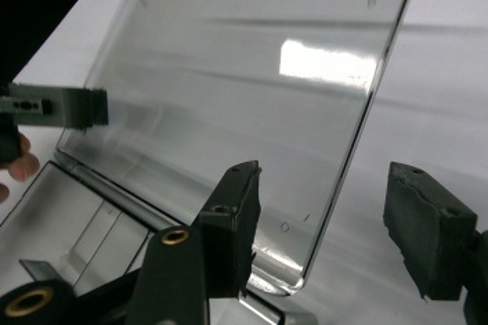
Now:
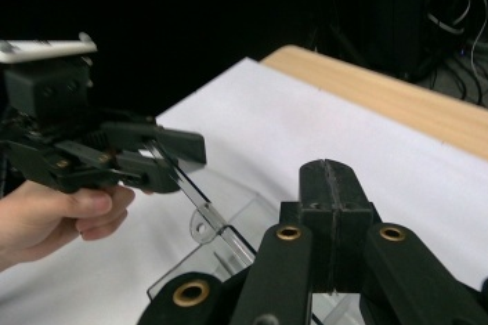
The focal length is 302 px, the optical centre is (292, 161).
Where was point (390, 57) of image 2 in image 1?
out of view
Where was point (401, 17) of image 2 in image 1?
out of view
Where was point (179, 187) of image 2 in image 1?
moved
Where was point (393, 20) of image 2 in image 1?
out of view
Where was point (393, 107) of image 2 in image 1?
out of view
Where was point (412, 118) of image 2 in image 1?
out of view
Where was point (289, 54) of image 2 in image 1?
out of view
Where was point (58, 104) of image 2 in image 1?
out of view
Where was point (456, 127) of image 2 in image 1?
out of view
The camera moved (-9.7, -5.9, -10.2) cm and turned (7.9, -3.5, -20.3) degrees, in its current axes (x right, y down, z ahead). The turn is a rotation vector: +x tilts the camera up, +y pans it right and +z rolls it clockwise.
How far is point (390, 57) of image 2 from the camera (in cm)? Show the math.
Same point in image 1: out of view, so can't triangulate
Estimated depth ≈ 140.5 cm
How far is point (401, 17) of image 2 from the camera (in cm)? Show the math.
Same point in image 1: out of view, so can't triangulate
Estimated depth ≈ 124.0 cm
